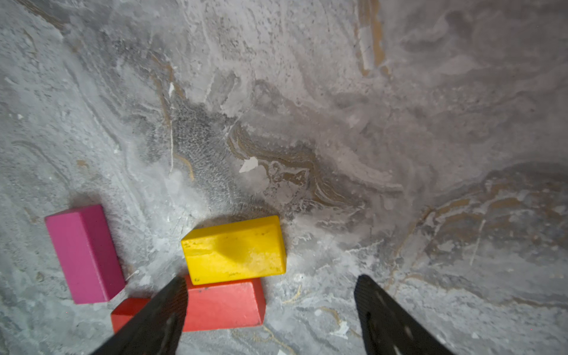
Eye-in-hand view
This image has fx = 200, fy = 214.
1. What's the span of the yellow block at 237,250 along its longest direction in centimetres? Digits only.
5.8
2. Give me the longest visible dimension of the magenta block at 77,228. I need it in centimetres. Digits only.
6.0
